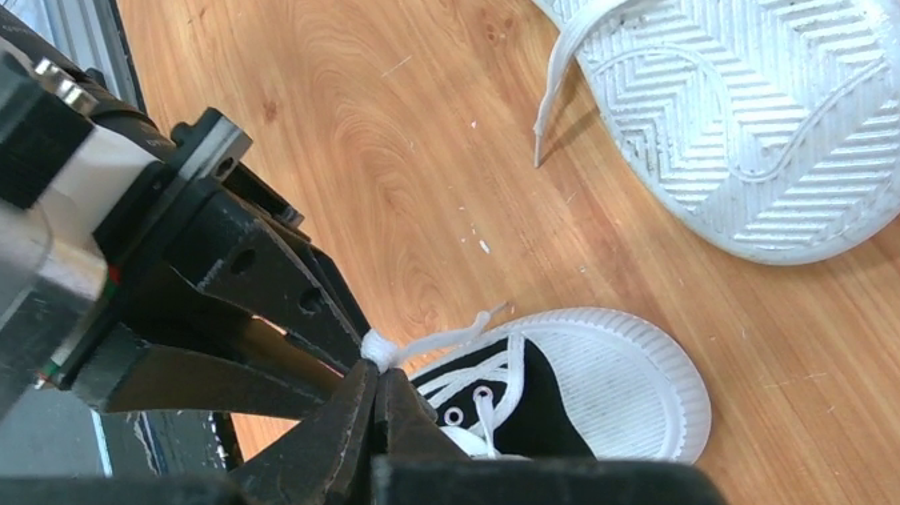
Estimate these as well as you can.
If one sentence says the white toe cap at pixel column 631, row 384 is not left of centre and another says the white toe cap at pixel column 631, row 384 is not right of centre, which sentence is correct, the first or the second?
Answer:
the first
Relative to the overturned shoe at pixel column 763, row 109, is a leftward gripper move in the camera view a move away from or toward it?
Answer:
away from
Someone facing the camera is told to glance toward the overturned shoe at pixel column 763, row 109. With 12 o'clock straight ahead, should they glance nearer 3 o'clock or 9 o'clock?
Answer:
9 o'clock
